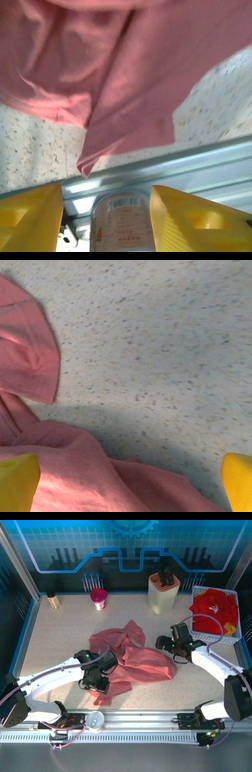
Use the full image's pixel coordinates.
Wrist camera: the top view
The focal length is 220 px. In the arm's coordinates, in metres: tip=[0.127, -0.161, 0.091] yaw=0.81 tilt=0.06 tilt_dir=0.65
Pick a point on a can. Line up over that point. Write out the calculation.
Can: at (122, 221)
Where the gripper would land: (100, 114)
Gap right in the picture ≈ 0.015 m
Gap up in the picture ≈ -0.077 m
Picture right, in the arm's axes = (cos(yaw), sin(yaw)) = (cos(0.81), sin(0.81)) = (0.689, 0.724)
Picture up, in the arm's axes = (-sin(yaw), cos(yaw)) = (-0.724, 0.689)
Move = gap right × picture right + gap up × picture up = 0.015 × (0.689, 0.724) + (-0.077) × (-0.724, 0.689) = (0.066, -0.042) m
Target = tip + move = (0.127, -0.161) + (0.066, -0.042) = (0.193, -0.203) m
Distance to move = √(0.066² + (-0.042)²) = 0.078 m
Lined up before moving (within 0.02 m)? 0.078 ≥ 0.02, so no
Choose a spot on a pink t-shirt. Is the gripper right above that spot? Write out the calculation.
Pink t-shirt: at (108, 64)
Where the gripper would land: (100, 114)
Gap right in the picture ≈ 0.006 m
Gap up in the picture ≈ 0.035 m
Picture right, in the arm's axes = (cos(yaw), sin(yaw)) = (cos(0.81), sin(0.81)) = (0.689, 0.724)
Picture up, in the arm's axes = (-sin(yaw), cos(yaw)) = (-0.724, 0.689)
Move = gap right × picture right + gap up × picture up = 0.006 × (0.689, 0.724) + 0.035 × (-0.724, 0.689) = (-0.021, 0.028) m
Target = tip + move = (0.127, -0.161) + (-0.021, 0.028) = (0.106, -0.133) m
Distance to move = √((-0.021)² + 0.028²) = 0.035 m
Lined up (within 0.02 m)? 0.035 ≥ 0.02, so no
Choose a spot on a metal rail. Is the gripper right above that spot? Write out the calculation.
Metal rail: at (216, 161)
Where the gripper would land: (100, 114)
Gap right in the picture ≈ 0.099 m
Gap up in the picture ≈ -0.051 m
Picture right, in the arm's axes = (cos(yaw), sin(yaw)) = (cos(0.81), sin(0.81)) = (0.689, 0.724)
Picture up, in the arm's axes = (-sin(yaw), cos(yaw)) = (-0.724, 0.689)
Move = gap right × picture right + gap up × picture up = 0.099 × (0.689, 0.724) + (-0.051) × (-0.724, 0.689) = (0.105, 0.037) m
Target = tip + move = (0.127, -0.161) + (0.105, 0.037) = (0.232, -0.124) m
Distance to move = √(0.105² + 0.037²) = 0.111 m
Lined up (within 0.02 m)? 0.111 ≥ 0.02, so no
